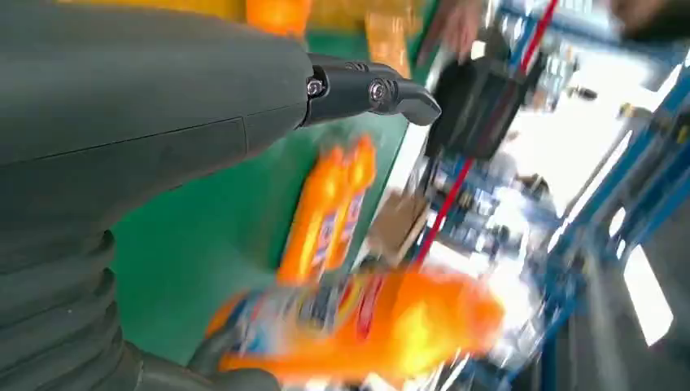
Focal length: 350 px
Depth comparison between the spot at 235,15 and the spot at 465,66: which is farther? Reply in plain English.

My answer is the spot at 465,66.

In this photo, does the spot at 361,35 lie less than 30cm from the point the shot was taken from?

No.

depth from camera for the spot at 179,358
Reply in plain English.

The depth is 49.2cm.

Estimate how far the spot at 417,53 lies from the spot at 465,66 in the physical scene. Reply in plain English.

approx 25.7cm

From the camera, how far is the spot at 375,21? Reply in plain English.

The camera is 48.0cm from the spot at 375,21.

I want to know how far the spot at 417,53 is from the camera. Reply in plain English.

Roughly 74.0cm from the viewpoint.

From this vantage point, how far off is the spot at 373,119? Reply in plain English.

It's about 70.8cm away.

